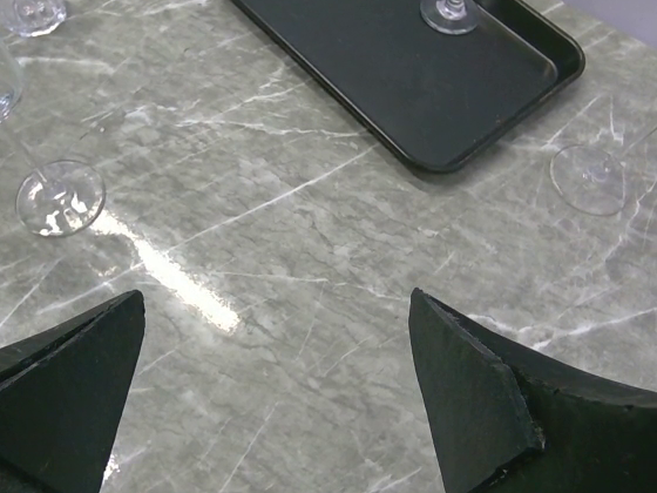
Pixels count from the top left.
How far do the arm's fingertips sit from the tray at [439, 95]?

It measures 37.8 cm.

